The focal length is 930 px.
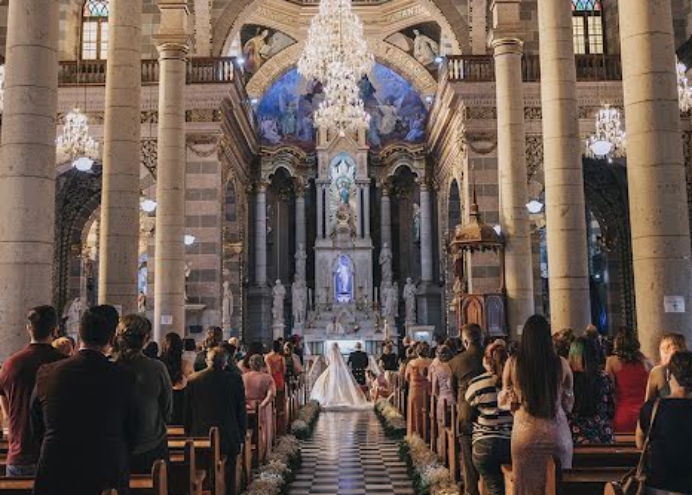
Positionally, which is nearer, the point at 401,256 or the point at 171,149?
the point at 171,149

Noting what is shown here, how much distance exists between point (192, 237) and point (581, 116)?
10585 millimetres

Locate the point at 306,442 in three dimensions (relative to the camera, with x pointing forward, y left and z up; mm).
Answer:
(14820, 615, -3012)

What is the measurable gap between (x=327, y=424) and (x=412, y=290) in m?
16.2

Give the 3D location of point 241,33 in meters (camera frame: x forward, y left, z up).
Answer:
(31.56, 3.59, 7.34)

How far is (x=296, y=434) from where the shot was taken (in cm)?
1487

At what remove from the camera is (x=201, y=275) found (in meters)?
23.3

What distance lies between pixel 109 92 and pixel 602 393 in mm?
9818

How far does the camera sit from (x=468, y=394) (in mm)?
7042

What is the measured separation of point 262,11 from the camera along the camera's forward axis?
30264 mm

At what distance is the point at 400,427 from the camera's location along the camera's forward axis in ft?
50.2

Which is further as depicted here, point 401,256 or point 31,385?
point 401,256

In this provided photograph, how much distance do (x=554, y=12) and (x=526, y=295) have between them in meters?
6.93

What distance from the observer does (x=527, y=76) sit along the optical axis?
2406cm

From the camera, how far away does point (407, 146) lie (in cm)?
3495

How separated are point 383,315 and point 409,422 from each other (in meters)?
19.5

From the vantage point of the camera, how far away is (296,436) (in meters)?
14.8

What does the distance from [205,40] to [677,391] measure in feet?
69.9

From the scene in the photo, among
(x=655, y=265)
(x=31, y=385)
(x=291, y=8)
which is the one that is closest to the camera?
(x=31, y=385)

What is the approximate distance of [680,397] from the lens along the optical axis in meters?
4.70

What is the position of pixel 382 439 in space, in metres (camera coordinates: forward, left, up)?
(15.18, -0.58, -3.04)

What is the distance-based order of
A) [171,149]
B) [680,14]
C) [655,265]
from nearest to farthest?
1. [655,265]
2. [171,149]
3. [680,14]
